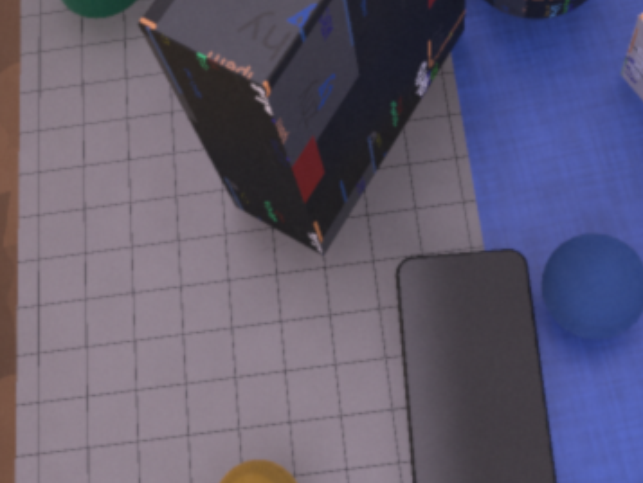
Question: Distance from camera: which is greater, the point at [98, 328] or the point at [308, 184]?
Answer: point at [98, 328]

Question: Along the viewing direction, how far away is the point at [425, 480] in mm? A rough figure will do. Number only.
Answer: 536

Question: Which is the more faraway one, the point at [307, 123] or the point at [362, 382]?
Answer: point at [362, 382]

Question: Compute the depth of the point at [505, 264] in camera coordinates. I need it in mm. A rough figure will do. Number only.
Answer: 564

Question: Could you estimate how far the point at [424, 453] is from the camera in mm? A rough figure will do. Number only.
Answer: 540

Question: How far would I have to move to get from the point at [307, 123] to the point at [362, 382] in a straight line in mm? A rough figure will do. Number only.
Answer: 164

